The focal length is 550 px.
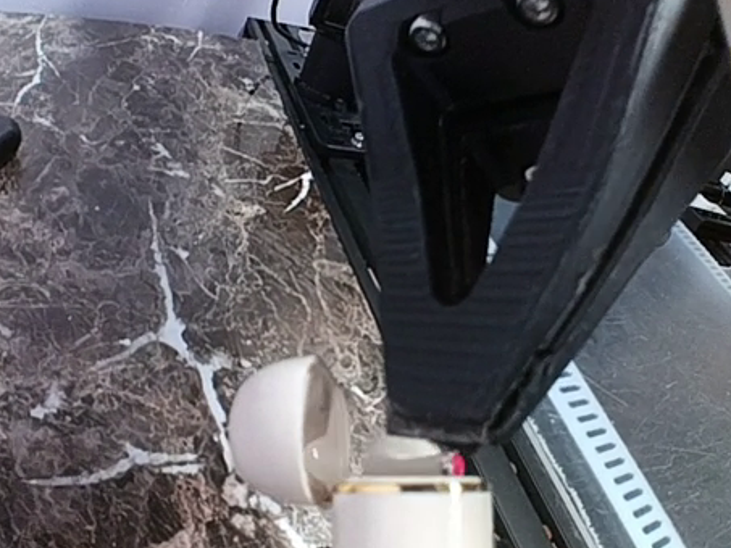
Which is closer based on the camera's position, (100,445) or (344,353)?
(100,445)

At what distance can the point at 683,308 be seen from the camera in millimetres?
453

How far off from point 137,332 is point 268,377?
0.19 metres

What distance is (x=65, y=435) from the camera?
0.19 m

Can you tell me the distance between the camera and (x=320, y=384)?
3.05 inches

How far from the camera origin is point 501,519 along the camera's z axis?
0.774 feet

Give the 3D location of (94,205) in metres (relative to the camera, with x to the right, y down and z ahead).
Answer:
(-0.157, -0.039, 0.293)

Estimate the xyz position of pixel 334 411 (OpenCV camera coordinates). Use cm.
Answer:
(-0.5, 2.0, 8.0)

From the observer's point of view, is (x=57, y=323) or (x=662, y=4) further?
(x=57, y=323)

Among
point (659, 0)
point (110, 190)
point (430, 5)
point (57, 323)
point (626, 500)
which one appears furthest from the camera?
point (110, 190)

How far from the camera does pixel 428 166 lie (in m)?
0.09

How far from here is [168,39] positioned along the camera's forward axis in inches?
19.54

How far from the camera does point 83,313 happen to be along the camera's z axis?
23.9 centimetres

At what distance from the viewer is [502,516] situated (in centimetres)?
23.8

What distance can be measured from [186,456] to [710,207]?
0.75 m

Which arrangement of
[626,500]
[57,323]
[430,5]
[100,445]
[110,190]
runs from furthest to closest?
[110,190] > [626,500] > [57,323] > [100,445] > [430,5]

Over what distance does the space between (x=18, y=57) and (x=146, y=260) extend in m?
0.27

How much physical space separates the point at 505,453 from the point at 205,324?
167 mm

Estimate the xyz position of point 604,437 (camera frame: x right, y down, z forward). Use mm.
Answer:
(140, 97, 296)

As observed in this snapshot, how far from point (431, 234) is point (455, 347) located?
0.061ft

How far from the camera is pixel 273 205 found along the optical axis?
1.163 ft

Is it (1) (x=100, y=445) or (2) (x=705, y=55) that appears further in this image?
(1) (x=100, y=445)
